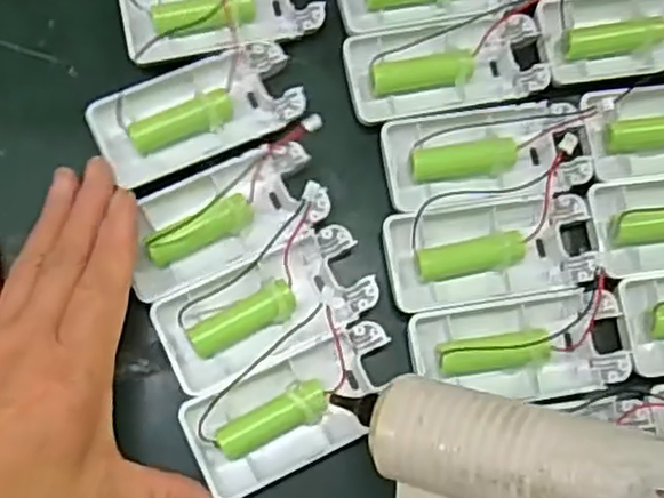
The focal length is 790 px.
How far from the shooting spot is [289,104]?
0.369 meters

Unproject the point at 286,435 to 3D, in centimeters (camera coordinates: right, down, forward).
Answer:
(-2.0, 8.1, 34.1)

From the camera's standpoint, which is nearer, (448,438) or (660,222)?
(448,438)

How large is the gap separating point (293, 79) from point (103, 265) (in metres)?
0.132

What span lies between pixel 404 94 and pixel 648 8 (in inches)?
5.10

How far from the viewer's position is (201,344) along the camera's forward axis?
1.108 feet

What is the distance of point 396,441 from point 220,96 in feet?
0.586

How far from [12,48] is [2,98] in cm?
2.6

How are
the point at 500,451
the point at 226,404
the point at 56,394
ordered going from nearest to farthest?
the point at 500,451
the point at 56,394
the point at 226,404

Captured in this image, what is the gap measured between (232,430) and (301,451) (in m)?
0.031

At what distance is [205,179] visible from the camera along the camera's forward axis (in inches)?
14.00

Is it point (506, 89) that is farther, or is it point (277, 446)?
point (506, 89)

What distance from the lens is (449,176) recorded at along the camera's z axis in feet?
1.209

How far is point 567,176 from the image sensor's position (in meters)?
0.367

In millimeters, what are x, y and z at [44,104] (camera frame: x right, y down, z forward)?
(-138, -69, 374)

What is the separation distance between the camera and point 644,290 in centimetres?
36.5

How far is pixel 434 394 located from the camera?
0.935ft

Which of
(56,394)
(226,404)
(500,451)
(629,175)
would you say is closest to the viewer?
(500,451)

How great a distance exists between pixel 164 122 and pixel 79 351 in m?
0.114

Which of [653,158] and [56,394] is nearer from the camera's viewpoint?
[56,394]

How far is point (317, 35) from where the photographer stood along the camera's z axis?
384mm

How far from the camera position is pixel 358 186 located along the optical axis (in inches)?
14.69

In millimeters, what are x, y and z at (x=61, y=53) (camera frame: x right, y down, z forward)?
(-132, -96, 380)
